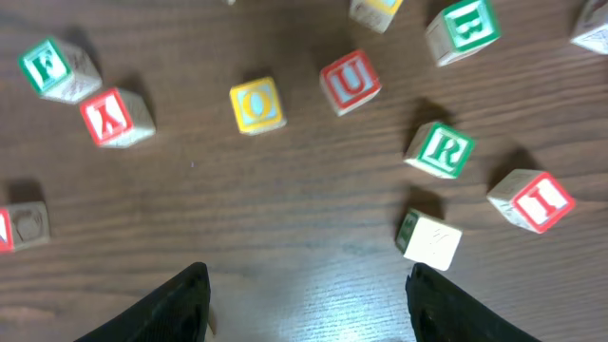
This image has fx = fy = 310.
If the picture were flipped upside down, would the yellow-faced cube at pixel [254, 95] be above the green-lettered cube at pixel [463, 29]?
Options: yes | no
yes
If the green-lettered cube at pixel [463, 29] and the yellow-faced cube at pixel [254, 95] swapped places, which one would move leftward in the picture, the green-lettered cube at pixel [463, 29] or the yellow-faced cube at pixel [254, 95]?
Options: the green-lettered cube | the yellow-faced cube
the green-lettered cube
